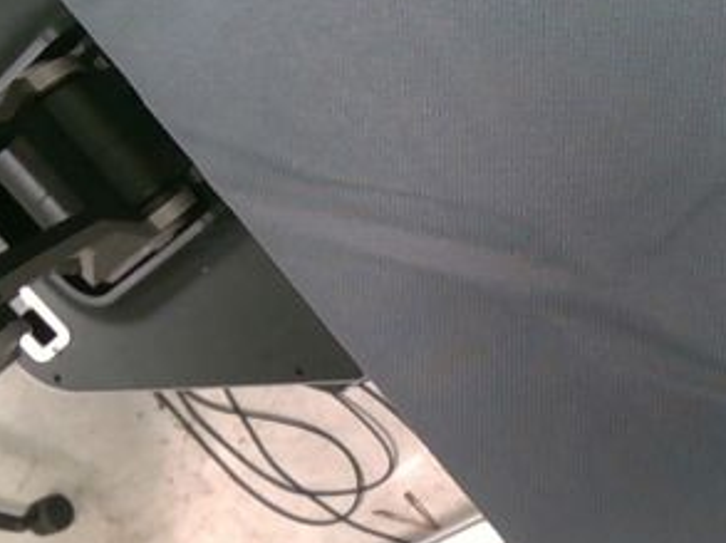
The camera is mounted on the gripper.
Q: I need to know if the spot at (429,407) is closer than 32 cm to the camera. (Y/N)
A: Y
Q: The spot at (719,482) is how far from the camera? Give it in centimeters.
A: 23.1 cm
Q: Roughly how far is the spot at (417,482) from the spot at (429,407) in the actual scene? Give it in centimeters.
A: 120.3 cm
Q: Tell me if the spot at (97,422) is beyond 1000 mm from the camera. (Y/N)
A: Y
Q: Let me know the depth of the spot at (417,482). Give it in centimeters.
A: 141.5 cm
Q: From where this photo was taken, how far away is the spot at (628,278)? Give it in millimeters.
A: 219 mm
